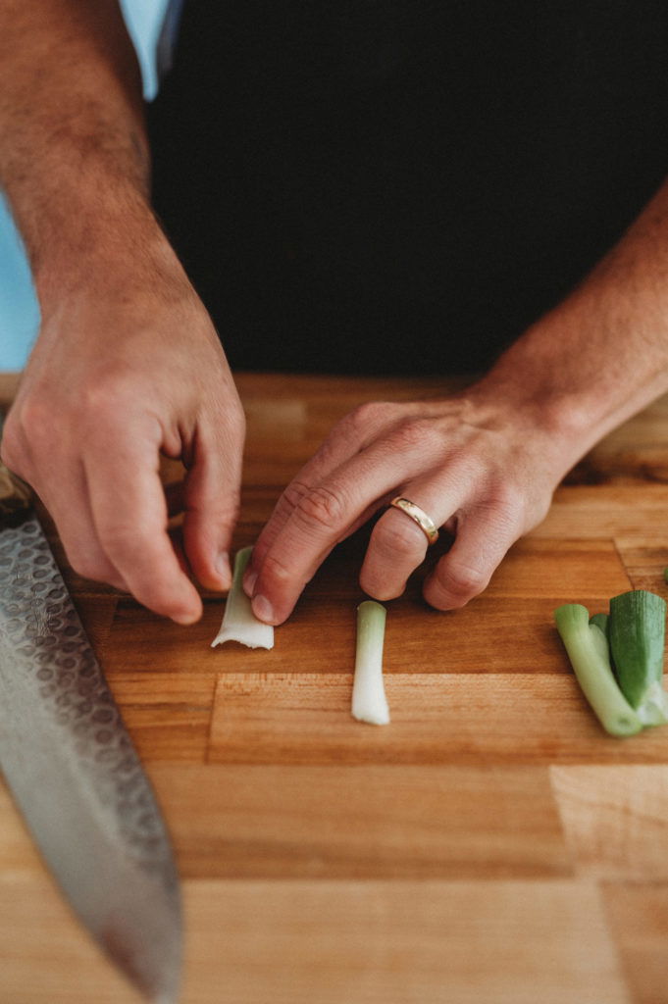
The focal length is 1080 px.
The point at (535,767) or the point at (518,186), farther from camera? Use a full sentence.
=> Out of the point at (535,767) and the point at (518,186), the one further from the camera is the point at (518,186).
Which object, the point at (121,713) or the point at (558,162), has more distance to the camera? Use a full sentence.
=> Between the point at (121,713) and the point at (558,162), the object deeper in the scene is the point at (558,162).
The green onion piece at (594,670) is how far from the camera? Roughly is fine. Use a full sentence.
=> The distance from the camera to the green onion piece at (594,670) comes out to 0.37 m.
Give an estimate of the distance between the point at (535,767) and the green onion piece at (594,670). Roughly is fine. Use a full sentence.
=> The actual distance between the point at (535,767) and the green onion piece at (594,670) is close to 0.04 m.
